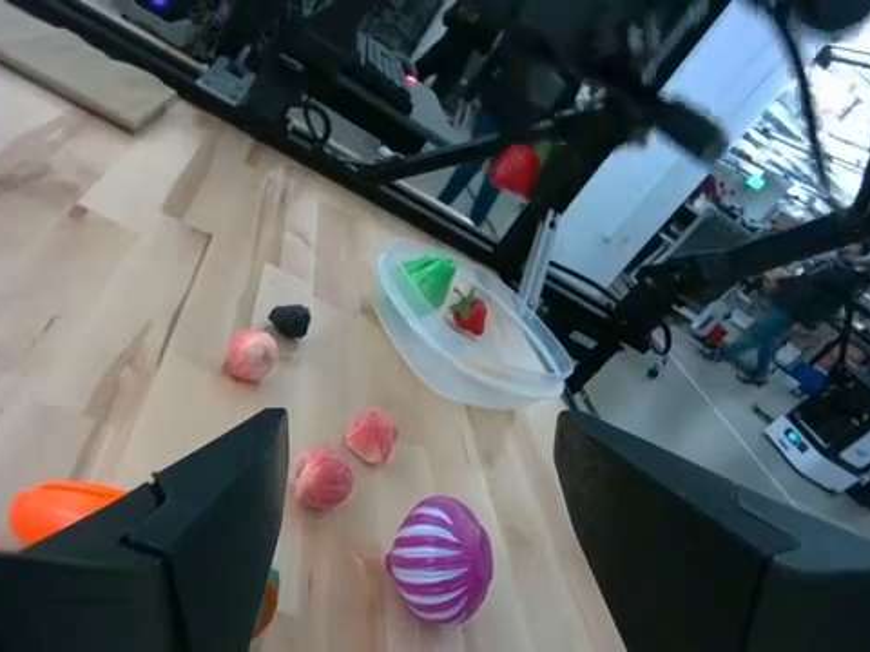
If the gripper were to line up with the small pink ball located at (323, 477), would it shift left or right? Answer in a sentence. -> The small pink ball located at (323, 477) lies to the gripper's left.
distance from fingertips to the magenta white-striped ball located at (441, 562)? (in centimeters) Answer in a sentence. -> The distance separating the magenta white-striped ball located at (441, 562) from the fingertips is 17.6 centimeters.
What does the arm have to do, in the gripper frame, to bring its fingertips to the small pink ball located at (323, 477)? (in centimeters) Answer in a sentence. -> The TCP reaches the small pink ball located at (323, 477) after a tool-frame translation of 3.4 centimeters left, 11.1 centimeters down and 15.2 centimeters forward.
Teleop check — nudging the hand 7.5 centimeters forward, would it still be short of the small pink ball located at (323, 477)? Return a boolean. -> true
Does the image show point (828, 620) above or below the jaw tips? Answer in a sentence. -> In the image, point (828, 620) is below the jaw tips.
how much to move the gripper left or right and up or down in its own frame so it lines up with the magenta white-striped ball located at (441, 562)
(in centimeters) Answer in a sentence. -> The sideways and vertical offset from the gripper's axis to the magenta white-striped ball located at (441, 562) is 2.1 centimeters right and 13.1 centimeters down.
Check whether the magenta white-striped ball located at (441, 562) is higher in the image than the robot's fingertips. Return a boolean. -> False.
